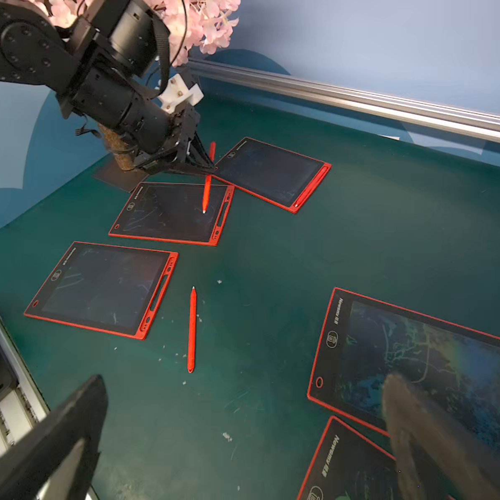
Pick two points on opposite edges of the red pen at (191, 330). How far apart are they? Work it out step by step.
Physical size ≈ 11.7 cm
Opposite edges: (190, 372), (194, 286)
Size in the image = √((194 − 190)² + (372 − 286)²) = 86 px
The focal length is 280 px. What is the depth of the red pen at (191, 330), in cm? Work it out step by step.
Distance = focal length × physical size / size in the image = 280 × 11.7 / 86 = 38.1 cm
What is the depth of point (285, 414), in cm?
32.3
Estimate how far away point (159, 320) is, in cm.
42.0
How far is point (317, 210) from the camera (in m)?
0.51
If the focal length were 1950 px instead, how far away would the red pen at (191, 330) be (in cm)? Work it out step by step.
Distance = focal length × physical size / size in the image = 1950 × 11.7 / 86 = 265.3 cm
